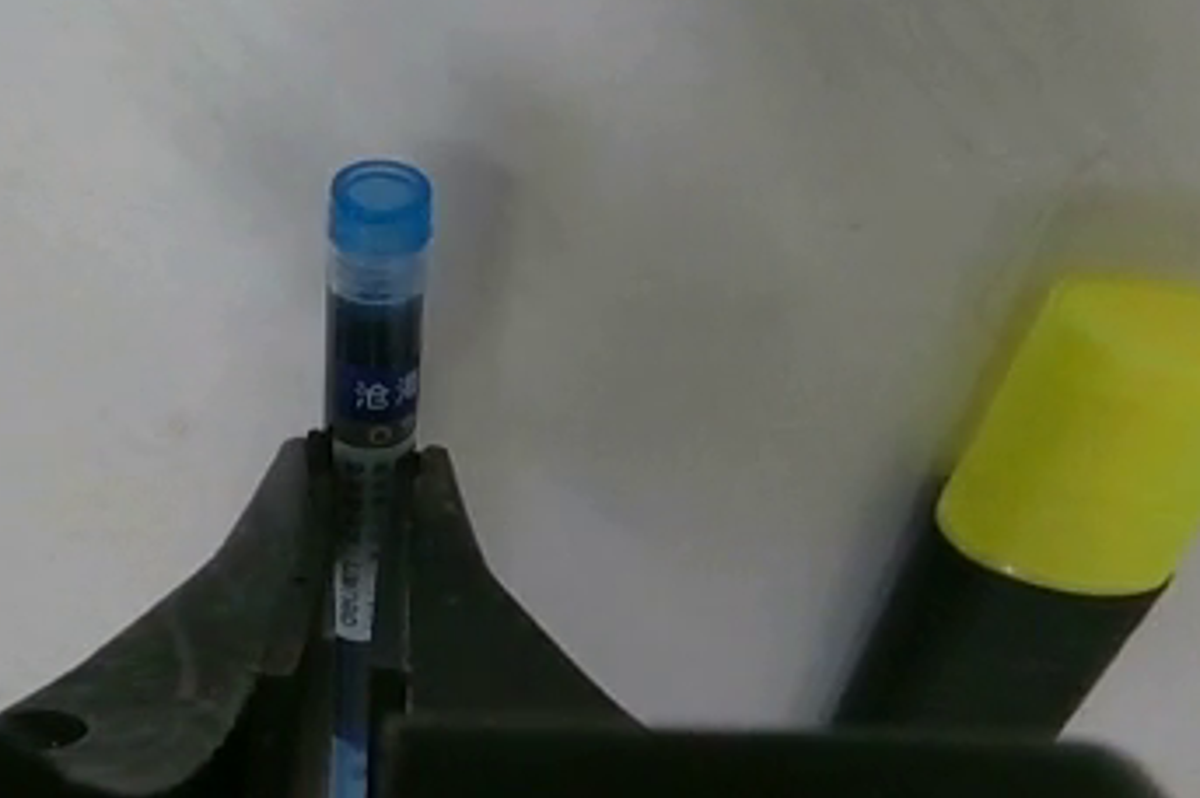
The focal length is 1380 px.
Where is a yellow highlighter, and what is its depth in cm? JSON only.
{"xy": [1142, 386], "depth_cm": 13.7}
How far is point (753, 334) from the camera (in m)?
0.15
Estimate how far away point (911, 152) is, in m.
0.14
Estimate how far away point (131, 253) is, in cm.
15.3
